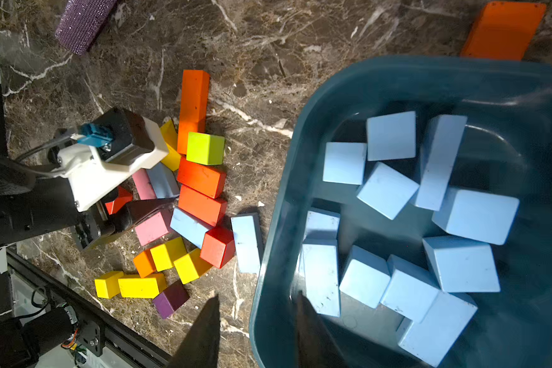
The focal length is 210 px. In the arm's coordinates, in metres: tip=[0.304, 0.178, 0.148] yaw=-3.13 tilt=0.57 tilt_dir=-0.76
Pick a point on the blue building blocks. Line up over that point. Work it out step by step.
Blue building blocks: pixel (390, 136)
Going straight down, the gripper lands at: (307, 234)
Error right in the picture ≈ 0.060 m
Error up in the picture ≈ 0.080 m
Picture right, in the arm's axes = (cos(yaw), sin(yaw)) = (cos(-3.13), sin(-3.13)) = (-1.000, -0.012)
Picture up, in the arm's axes = (-sin(yaw), cos(yaw)) = (0.012, -1.000)
Move = error right · picture right + error up · picture up = 0.060 · (-1.000, -0.012) + 0.080 · (0.012, -1.000) = (-0.059, -0.081) m
Target = tip + move = (0.304, 0.178) + (-0.059, -0.081) = (0.245, 0.097) m
Length of the move = √((-0.059)² + (-0.081)²) = 0.100 m
Already lined up (within 0.02 m)? 0.100 ≥ 0.02, so no
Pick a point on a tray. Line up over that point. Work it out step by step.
Tray: pixel (281, 188)
Going straight down, the gripper lands at: (307, 234)
Error right in the picture ≈ -0.010 m
Error up in the picture ≈ 0.044 m
Picture right, in the arm's axes = (cos(yaw), sin(yaw)) = (cos(-3.13), sin(-3.13)) = (-1.000, -0.012)
Picture up, in the arm's axes = (-sin(yaw), cos(yaw)) = (0.012, -1.000)
Move = error right · picture right + error up · picture up = -0.010 · (-1.000, -0.012) + 0.044 · (0.012, -1.000) = (0.011, -0.044) m
Target = tip + move = (0.304, 0.178) + (0.011, -0.044) = (0.315, 0.134) m
Length of the move = √(0.011² + (-0.044)²) = 0.045 m
Already lined up (within 0.02 m)? 0.045 ≥ 0.02, so no
